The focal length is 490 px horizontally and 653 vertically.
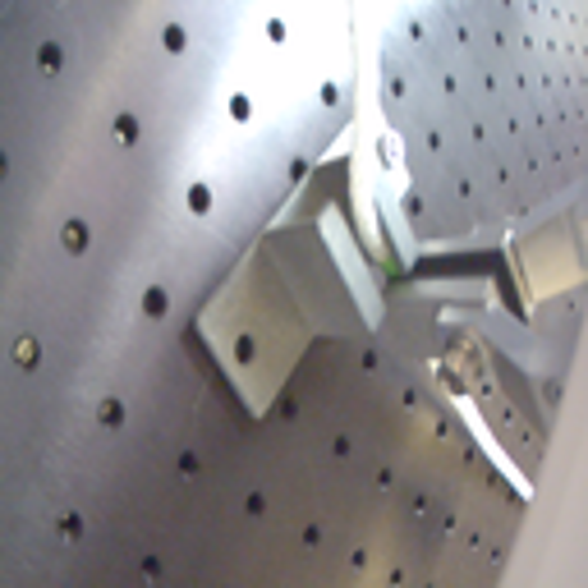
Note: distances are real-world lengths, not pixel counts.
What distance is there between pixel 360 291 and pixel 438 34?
114 mm

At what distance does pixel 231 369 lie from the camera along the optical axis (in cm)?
13.0

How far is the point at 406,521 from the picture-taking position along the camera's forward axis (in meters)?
0.179

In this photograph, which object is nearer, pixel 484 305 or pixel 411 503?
pixel 484 305

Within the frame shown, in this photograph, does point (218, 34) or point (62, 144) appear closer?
point (62, 144)

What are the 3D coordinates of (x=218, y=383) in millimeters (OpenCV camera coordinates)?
(-22, 18, 132)

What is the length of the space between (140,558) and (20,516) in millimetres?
33

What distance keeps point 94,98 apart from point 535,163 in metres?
0.223

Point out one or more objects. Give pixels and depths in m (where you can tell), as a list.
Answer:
- fixture (287, 300): 0.141 m
- green band (392, 268)

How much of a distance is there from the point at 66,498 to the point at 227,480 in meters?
0.046

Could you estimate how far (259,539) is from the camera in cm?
14.0

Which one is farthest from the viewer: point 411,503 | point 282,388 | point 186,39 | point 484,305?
point 411,503

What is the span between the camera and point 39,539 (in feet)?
0.336

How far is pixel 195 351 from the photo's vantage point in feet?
0.419

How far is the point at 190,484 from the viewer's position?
127 millimetres

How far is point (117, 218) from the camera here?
0.115 meters

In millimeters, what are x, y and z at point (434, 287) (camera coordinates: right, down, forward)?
(34, -2, 117)

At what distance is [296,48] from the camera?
146 mm
